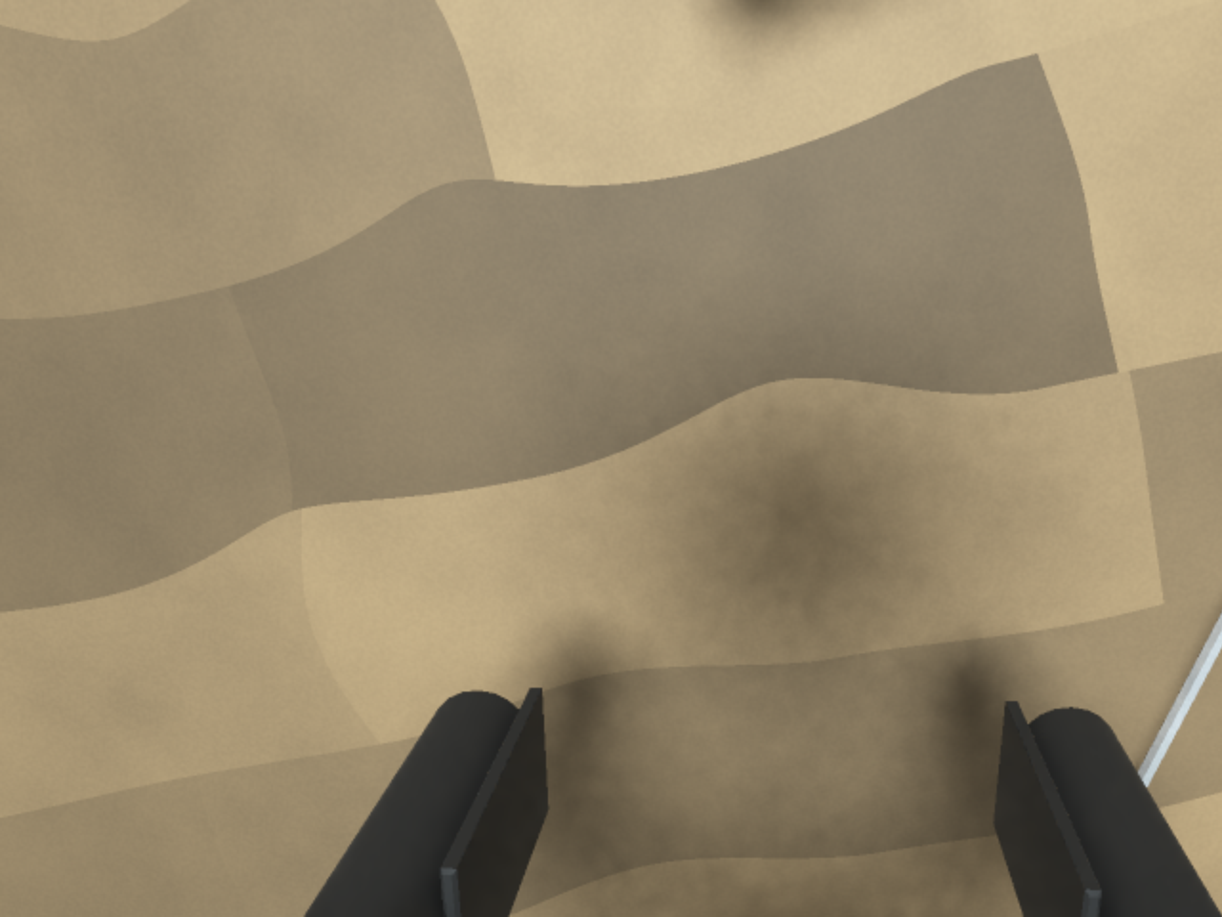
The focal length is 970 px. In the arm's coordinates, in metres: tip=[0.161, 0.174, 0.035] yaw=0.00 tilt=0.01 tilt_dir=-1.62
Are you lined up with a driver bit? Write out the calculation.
Driver bit: at (1207, 656)
Going straight down, the gripper lands at: (775, 585)
Offset right in the image ≈ 0.080 m
Offset up in the image ≈ -0.011 m
Image right, in the arm's axes = (cos(yaw), sin(yaw)) = (cos(0.00), sin(0.00)) = (1.000, 0.000)
Image up, in the arm's axes = (-sin(yaw), cos(yaw)) = (0.000, 1.000)
Move = offset right * image right + offset up * image up = 0.080 * (1.000, 0.000) + (-0.011) * (0.000, 1.000) = (0.080, -0.011) m
Target = tip + move = (0.161, 0.174) + (0.080, -0.011) = (0.241, 0.163) m
Distance to move = sqrt(0.080^2 + (-0.011)^2) = 0.081 m
Lined up (within 0.02 m)? 0.081 >= 0.02, so no
